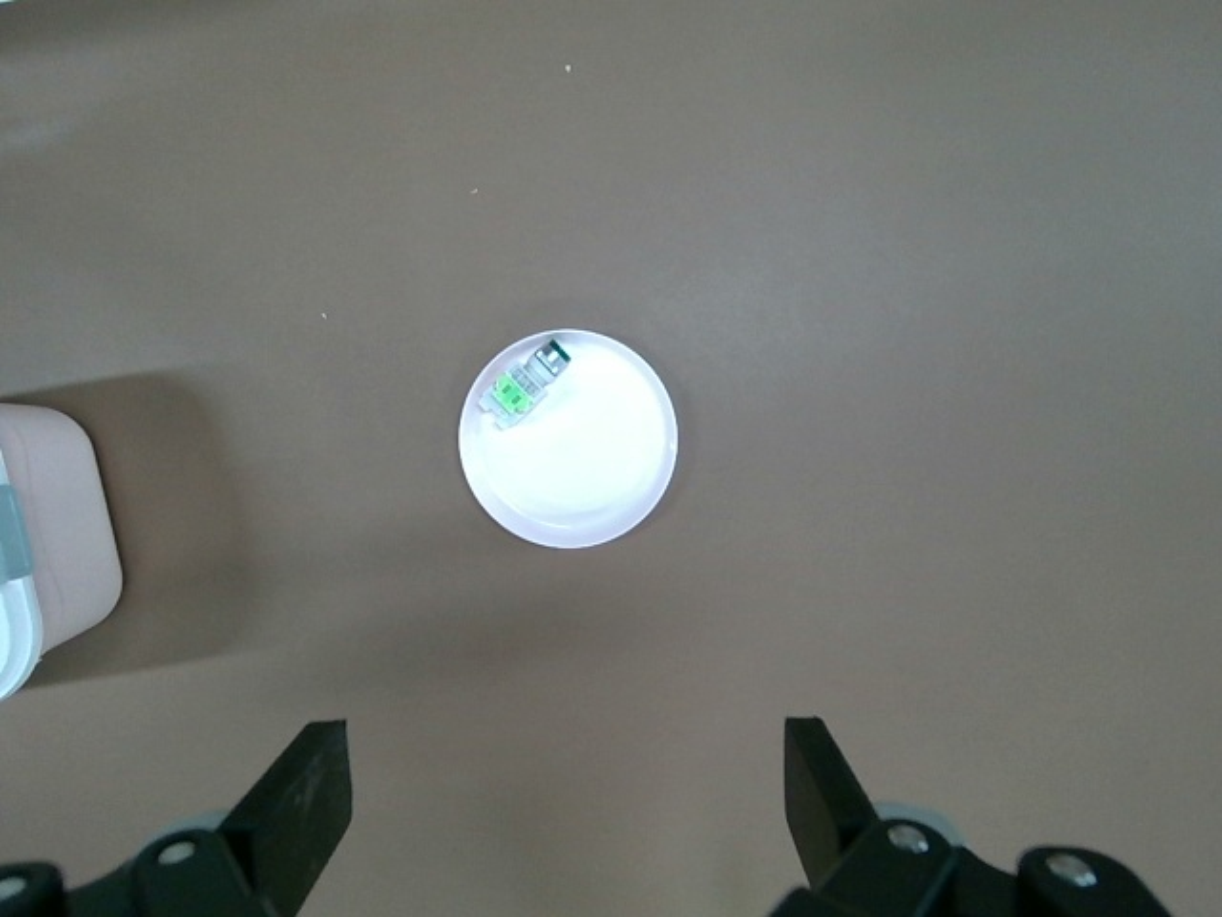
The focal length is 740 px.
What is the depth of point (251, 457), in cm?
64.4
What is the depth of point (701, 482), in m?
0.643
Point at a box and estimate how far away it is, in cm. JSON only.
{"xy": [48, 545], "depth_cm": 54.5}
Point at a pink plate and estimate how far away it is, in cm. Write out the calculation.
Location: (583, 480)
Edge pixels: (490, 361), (645, 516)
Span in the image = sqrt((645 - 490)**2 + (516 - 361)**2) = 219 px
Real span ~ 18.5 cm
Depth = focal length * real span / span in the image = 740 * 18.5 / 219 = 62.5 cm
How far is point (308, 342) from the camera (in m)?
0.635
